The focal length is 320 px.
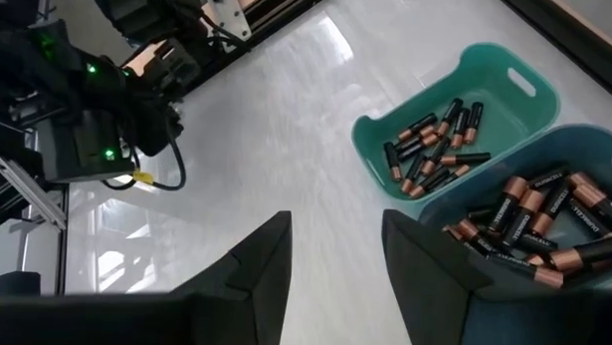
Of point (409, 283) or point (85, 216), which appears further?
point (85, 216)

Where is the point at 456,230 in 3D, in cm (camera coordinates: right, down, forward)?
(13.1, 5.1, 27.9)

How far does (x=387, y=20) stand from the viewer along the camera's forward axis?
41.6 centimetres

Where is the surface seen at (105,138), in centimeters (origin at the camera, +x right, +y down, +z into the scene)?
(-19.8, -3.4, 31.8)

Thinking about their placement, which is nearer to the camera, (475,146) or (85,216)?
(475,146)

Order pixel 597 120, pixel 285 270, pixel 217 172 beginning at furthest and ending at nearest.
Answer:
1. pixel 217 172
2. pixel 597 120
3. pixel 285 270

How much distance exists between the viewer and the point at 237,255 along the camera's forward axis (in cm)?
7.3

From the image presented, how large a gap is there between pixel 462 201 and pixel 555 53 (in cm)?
18.4

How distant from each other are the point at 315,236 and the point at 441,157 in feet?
0.50

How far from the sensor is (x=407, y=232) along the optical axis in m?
0.09

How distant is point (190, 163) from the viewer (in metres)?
0.48

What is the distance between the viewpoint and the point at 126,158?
336mm

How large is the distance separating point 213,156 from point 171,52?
145mm

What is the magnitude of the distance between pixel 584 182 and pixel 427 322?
256 mm

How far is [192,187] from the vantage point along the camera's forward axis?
459mm

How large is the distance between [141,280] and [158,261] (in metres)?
0.04

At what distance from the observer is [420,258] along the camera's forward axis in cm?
7.7

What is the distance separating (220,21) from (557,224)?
530mm

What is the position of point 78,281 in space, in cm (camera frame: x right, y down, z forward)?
(-35.1, 16.8, 49.5)

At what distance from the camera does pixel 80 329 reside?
0.03 m

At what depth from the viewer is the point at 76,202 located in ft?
1.88

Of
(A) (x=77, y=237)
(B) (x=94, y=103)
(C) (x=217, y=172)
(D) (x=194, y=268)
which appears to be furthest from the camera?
(A) (x=77, y=237)

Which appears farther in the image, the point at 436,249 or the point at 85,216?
the point at 85,216
